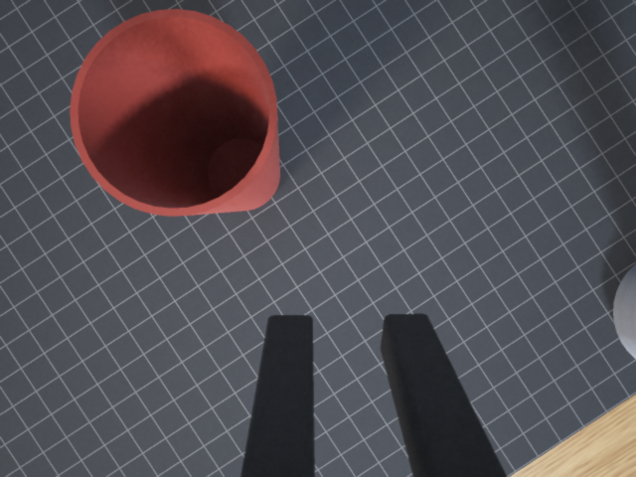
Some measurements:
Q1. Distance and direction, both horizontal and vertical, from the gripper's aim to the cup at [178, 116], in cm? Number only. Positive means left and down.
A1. [8.2, -4.4]

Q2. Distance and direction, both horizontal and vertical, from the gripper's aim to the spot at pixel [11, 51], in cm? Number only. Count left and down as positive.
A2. [22.7, -8.0]

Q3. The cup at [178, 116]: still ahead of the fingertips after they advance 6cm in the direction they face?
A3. Yes

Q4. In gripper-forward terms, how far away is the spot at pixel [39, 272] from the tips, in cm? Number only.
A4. 13.5

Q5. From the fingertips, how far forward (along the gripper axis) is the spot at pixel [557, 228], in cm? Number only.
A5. 14.3

